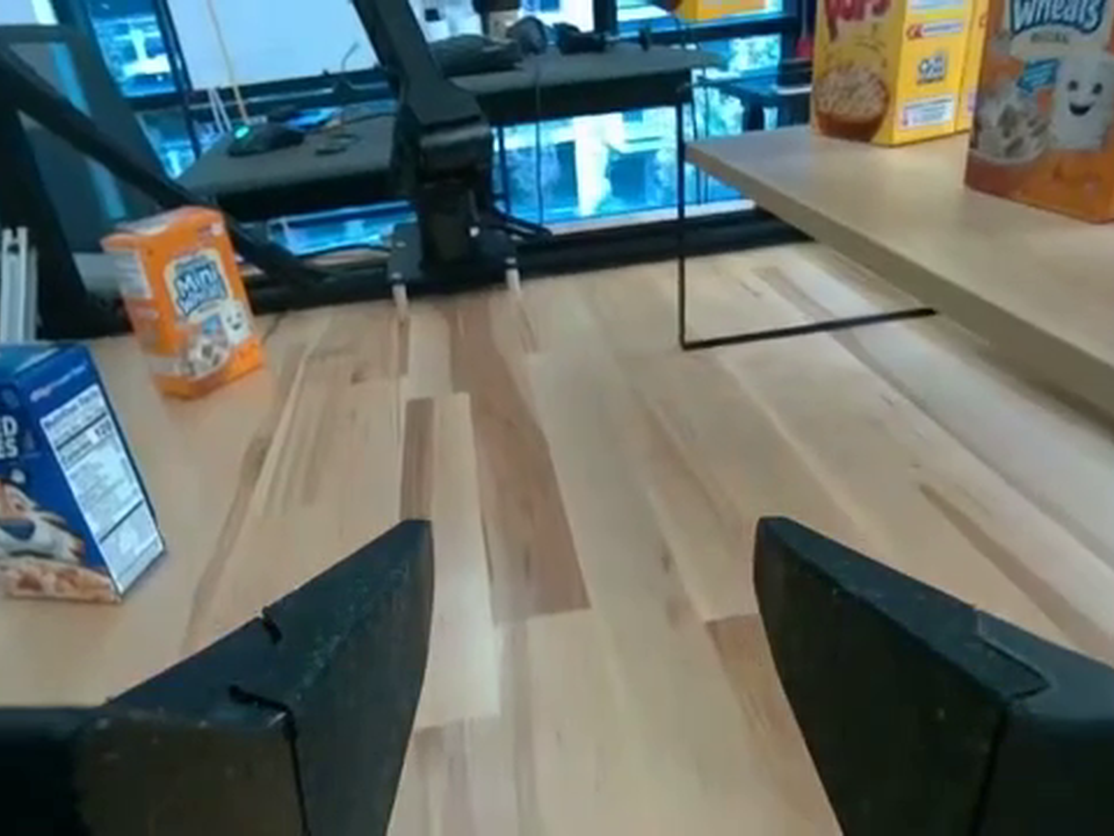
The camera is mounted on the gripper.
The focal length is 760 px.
> Assuming x increases rightward, does the blue box at <3, 414> have a smaller x-coordinate than the image's centre pixel?
yes
> If the yellow box at <892, 42> were dragged vertically to the bottom of the photo, would the bottom-right quarter contain it?
yes
